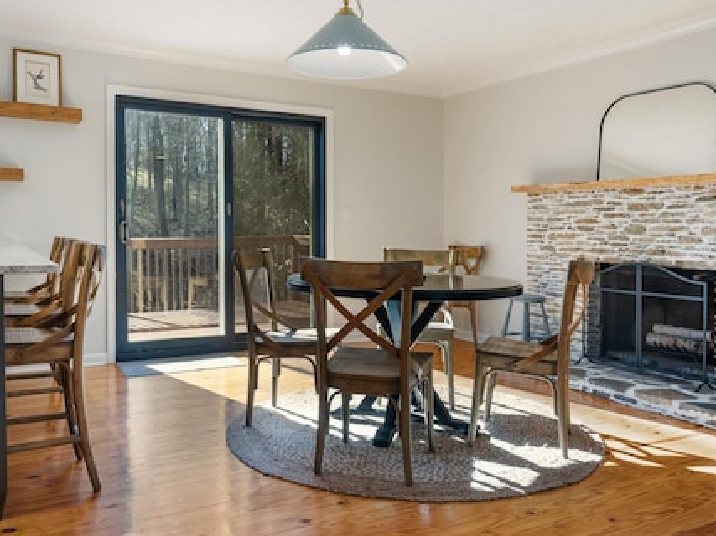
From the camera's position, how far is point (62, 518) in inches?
93.3

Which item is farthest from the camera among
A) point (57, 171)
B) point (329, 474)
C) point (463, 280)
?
point (57, 171)

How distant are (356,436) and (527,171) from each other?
10.5 ft

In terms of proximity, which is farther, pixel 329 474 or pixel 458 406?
pixel 458 406

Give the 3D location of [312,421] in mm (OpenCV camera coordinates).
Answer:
(-241, 811, 3546)

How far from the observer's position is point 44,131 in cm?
468

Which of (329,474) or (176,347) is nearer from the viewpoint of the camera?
(329,474)

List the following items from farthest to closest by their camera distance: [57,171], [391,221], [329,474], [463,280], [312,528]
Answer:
[391,221] → [57,171] → [463,280] → [329,474] → [312,528]

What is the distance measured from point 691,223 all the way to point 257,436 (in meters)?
2.98

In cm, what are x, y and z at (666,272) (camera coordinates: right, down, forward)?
(204, 2, 441)

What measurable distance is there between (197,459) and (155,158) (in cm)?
294

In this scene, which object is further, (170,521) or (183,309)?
(183,309)

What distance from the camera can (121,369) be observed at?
4.85 m

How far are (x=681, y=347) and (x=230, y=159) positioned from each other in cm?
367

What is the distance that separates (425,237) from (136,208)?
2.75m

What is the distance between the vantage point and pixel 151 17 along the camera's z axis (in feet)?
13.9

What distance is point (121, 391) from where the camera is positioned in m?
4.20

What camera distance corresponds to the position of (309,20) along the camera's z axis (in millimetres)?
4322

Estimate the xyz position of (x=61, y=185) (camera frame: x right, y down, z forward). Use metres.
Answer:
(-2.15, -0.60, 4.76)

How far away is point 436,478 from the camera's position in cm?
276

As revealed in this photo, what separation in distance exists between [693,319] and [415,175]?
2875 mm

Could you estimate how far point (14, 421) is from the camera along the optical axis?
253cm

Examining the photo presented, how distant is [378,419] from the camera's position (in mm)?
3568
